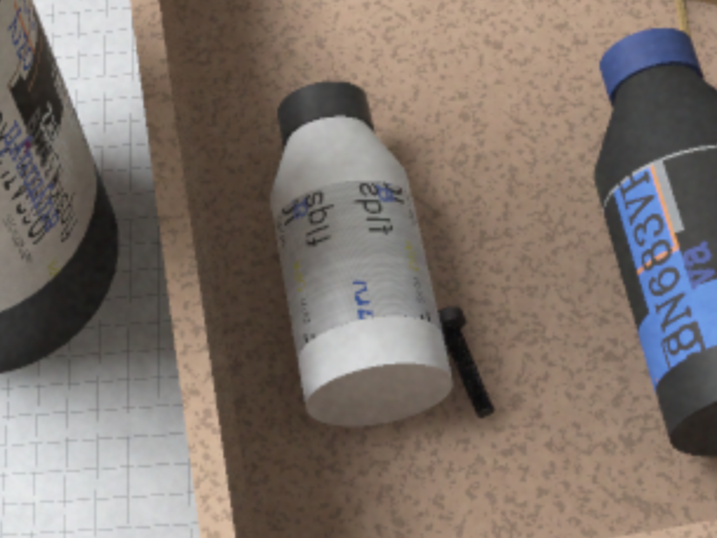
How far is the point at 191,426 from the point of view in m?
0.445

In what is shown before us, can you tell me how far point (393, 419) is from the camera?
51.8 centimetres

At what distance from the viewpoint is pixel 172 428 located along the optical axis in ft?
1.726

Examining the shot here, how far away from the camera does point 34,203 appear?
1.553ft
